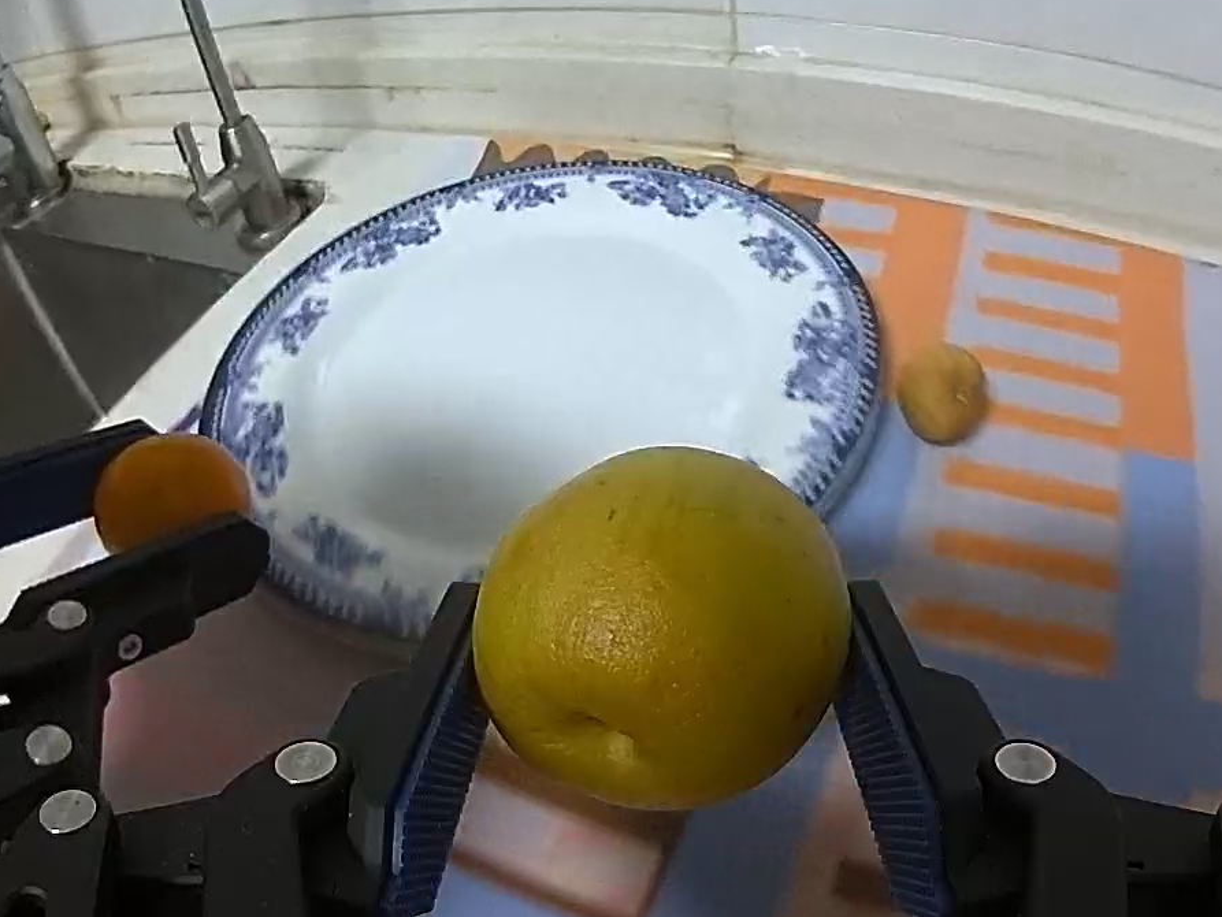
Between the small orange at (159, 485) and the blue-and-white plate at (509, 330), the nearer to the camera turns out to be the small orange.
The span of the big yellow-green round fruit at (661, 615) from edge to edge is 0.046 m.
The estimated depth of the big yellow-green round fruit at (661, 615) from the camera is 0.092 m.
